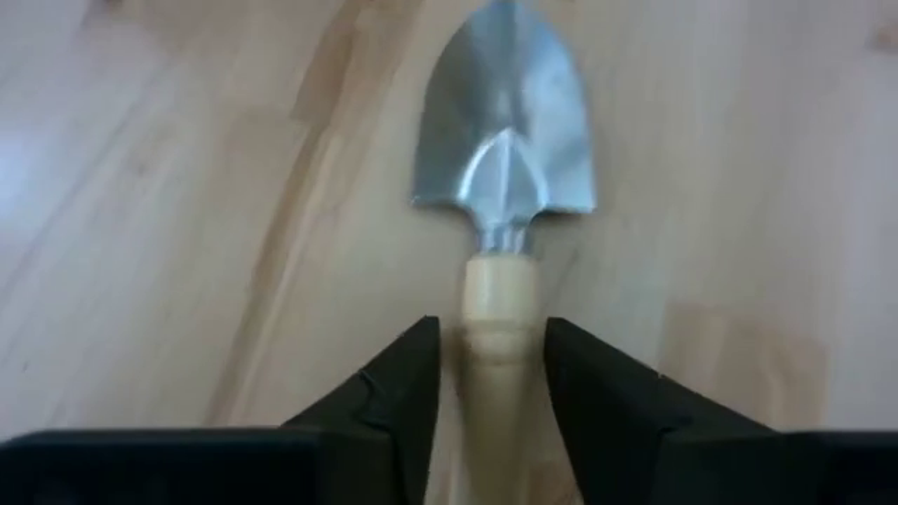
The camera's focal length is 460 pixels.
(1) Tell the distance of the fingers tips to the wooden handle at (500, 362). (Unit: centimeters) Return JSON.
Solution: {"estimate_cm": 1.1}
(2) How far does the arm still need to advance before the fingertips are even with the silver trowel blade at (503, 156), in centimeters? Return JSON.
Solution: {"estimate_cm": 1.5}
